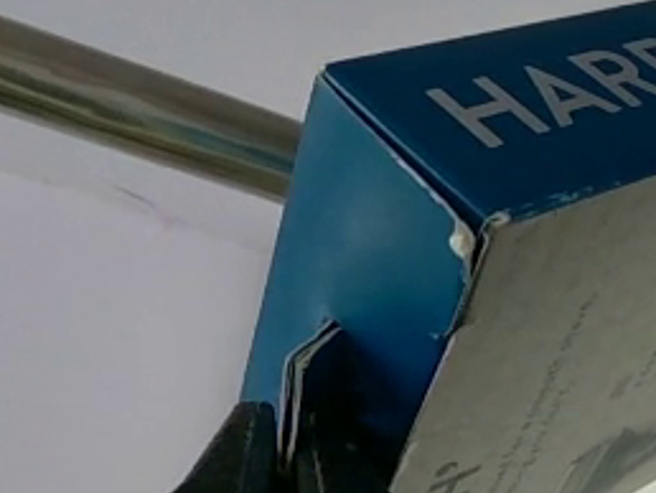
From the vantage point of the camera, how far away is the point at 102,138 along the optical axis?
27.9 centimetres

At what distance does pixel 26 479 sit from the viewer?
827 millimetres

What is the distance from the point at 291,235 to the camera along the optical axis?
137 millimetres

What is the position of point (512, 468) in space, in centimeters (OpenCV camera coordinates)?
(2.9, 3.5, 15.6)

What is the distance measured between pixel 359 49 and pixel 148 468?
45.2 cm

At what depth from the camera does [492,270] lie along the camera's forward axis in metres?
0.113

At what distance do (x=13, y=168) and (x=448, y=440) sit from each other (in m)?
0.804

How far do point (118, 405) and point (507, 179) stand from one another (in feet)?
2.638

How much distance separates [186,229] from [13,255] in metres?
0.163

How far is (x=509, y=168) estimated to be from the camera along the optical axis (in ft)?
0.379

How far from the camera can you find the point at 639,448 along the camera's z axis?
19.4 centimetres

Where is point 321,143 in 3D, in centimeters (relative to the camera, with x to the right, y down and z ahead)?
(-0.1, -1.3, 12.6)

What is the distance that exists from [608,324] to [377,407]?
0.038 metres

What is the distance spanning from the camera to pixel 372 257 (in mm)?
124

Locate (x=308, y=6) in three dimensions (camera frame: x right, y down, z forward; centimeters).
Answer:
(-1.1, -13.4, 56.9)

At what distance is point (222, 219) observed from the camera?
3.013ft

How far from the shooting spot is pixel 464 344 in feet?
0.392
